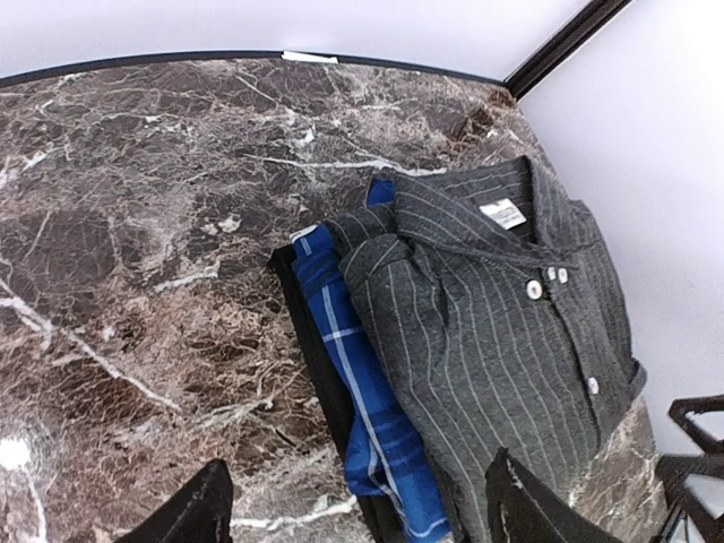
1. Let me know the depth of pixel [348, 121].
[A] 339 mm
[B] 157 mm
[A]
2. Let me know the depth of pixel [507, 517].
[A] 76 mm
[B] 120 mm
[A]
3. Let me know the depth of pixel [387, 75].
[A] 1794 mm
[B] 184 mm
[C] 393 mm
[D] 840 mm
[C]
4. Let me know the depth of pixel [615, 377].
[A] 237 mm
[B] 415 mm
[A]
5. Let me know the depth of pixel [663, 279].
[A] 434 mm
[B] 1411 mm
[C] 783 mm
[D] 2542 mm
[A]
